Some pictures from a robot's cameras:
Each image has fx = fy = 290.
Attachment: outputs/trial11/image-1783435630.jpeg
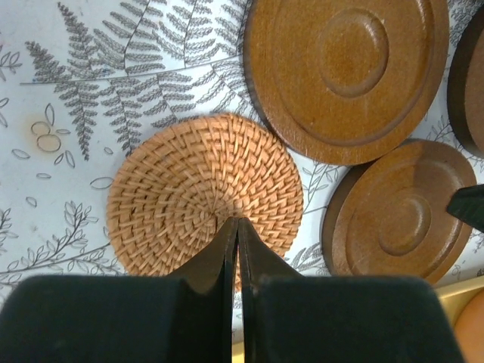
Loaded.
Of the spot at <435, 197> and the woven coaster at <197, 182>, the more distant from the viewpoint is the spot at <435, 197>.
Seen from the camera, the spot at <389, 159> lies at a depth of 163 mm.
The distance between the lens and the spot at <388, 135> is 158 mm.
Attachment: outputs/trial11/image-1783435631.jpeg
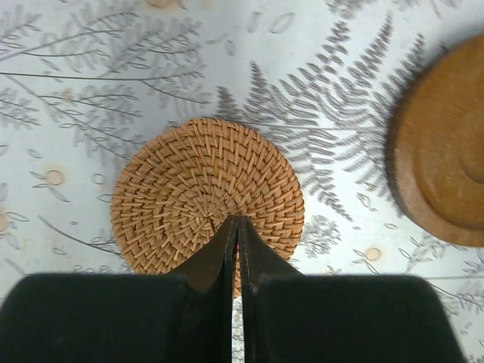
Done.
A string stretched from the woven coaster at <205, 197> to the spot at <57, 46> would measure 96 mm.
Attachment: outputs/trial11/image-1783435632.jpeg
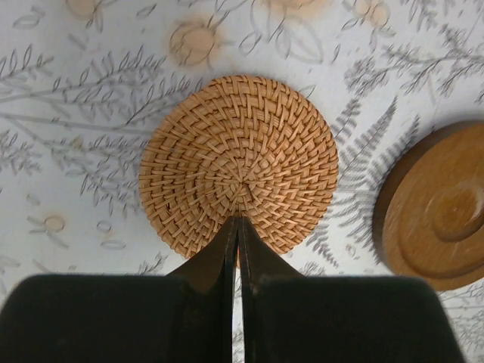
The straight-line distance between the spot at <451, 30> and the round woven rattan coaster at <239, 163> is 123 mm.
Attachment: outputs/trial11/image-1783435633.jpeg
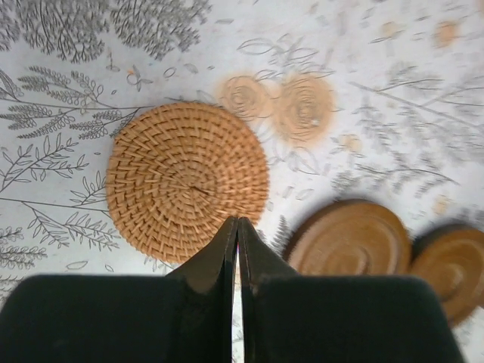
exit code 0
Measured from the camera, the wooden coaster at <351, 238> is 217 mm away.
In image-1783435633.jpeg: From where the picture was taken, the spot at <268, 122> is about 185 mm away.
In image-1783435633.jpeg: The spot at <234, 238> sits 113 mm from the camera.
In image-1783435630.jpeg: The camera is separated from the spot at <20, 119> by 119 mm.
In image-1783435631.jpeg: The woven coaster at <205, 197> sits 145 mm from the camera.
